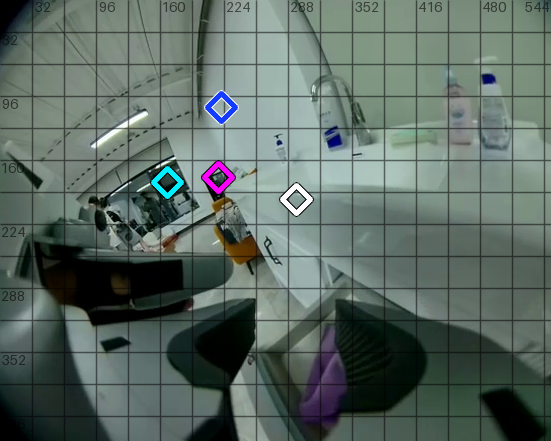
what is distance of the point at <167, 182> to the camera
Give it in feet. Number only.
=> 12.3
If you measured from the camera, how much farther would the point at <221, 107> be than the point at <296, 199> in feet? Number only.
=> 5.3
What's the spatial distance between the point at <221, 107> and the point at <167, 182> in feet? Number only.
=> 9.9
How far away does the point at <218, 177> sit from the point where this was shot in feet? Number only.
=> 12.1
